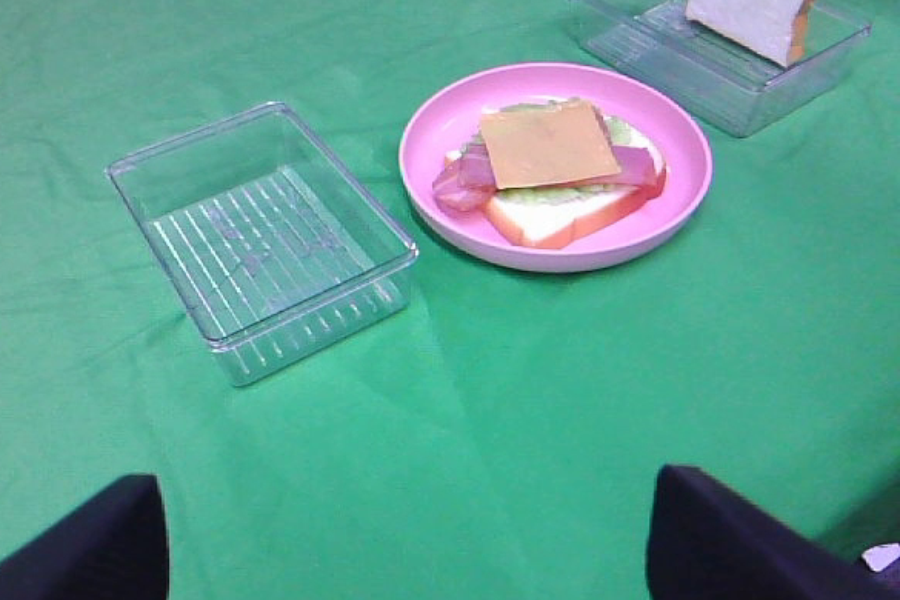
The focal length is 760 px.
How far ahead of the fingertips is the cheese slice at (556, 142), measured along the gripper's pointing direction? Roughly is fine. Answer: 0.43 m.
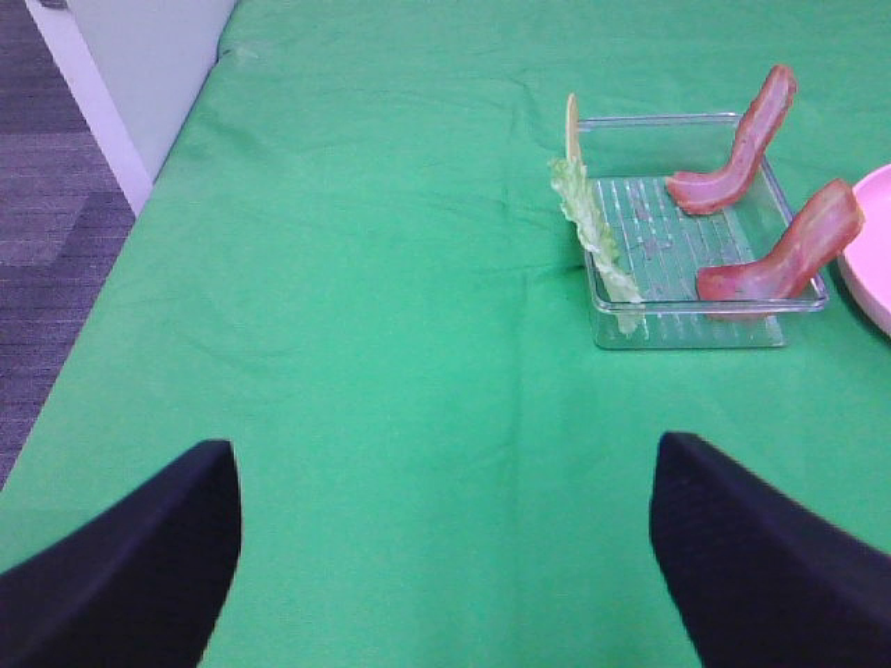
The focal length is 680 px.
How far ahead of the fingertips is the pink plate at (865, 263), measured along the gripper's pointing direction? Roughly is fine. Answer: 0.33 m.
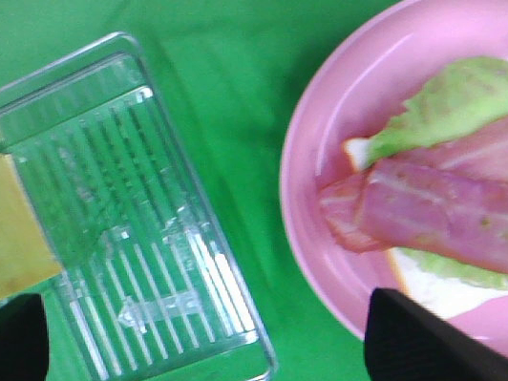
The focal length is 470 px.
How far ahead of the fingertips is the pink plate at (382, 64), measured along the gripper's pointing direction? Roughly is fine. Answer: 0.17 m.
